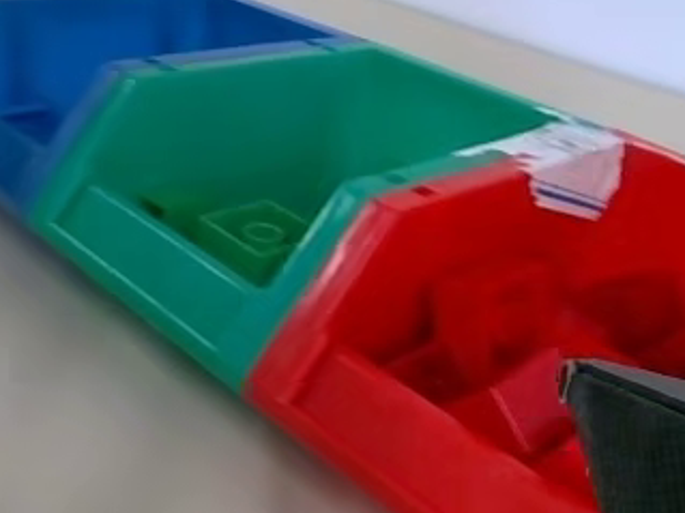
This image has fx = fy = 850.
depth from camera for the spot at [239, 434]
Roughly is fine.
10 in
Which one is more in the foreground, the spot at [237, 320] or the spot at [447, 106]?
the spot at [237, 320]
Now determine: the spot at [179, 449] or the spot at [428, 460], which is farther from the camera?
the spot at [179, 449]
Does the gap between the lens and the spot at [136, 194] exceed 20 in? (Y/N)
N
